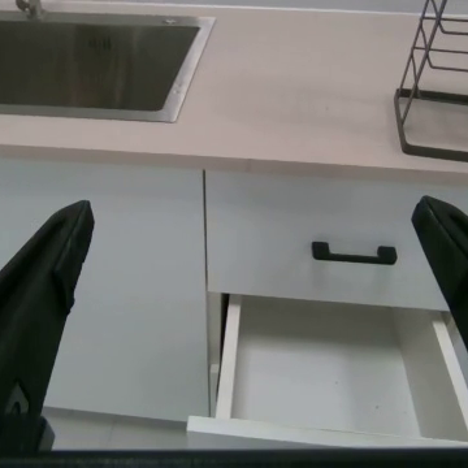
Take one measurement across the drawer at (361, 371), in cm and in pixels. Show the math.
Real size ≈ 32.3 cm
Edge pixels: (220, 371), (460, 371)
Size in pixels = 460 - 220 = 240 px
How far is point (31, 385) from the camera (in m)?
0.088
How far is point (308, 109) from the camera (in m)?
0.529
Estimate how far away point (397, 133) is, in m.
0.486
